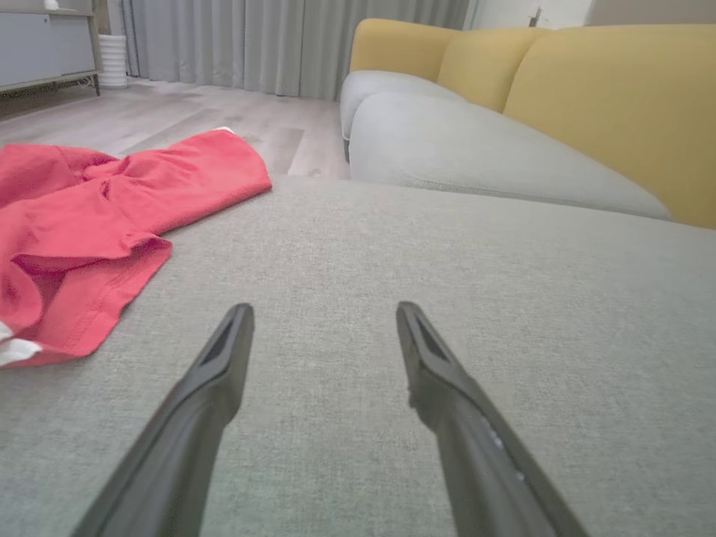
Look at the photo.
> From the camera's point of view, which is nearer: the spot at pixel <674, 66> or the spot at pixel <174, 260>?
the spot at pixel <174, 260>
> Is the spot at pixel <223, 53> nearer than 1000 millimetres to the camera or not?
nope
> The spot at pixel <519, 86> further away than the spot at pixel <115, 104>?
nope
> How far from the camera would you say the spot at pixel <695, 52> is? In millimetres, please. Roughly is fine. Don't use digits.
seven hundred ninety-two millimetres
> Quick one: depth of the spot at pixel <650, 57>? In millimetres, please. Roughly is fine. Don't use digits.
nine hundred millimetres
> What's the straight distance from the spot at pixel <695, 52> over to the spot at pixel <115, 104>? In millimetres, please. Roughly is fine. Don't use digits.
two thousand eight hundred five millimetres
